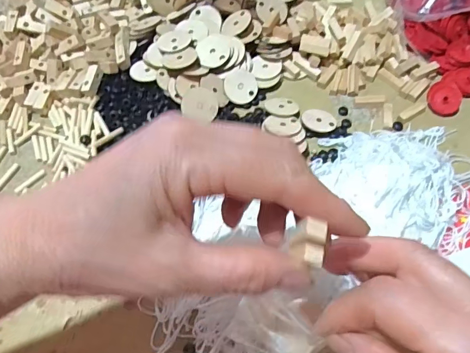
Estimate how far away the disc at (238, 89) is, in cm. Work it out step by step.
Endpoints: (240, 69), (240, 105)
Physical size ≈ 3.6 cm
Size in the image = 105 − 69 = 36 px
Focal length ≈ 430 px
Distance = focal length × physical size / size in the image = 430 × 3.6 / 36 = 43.0 cm
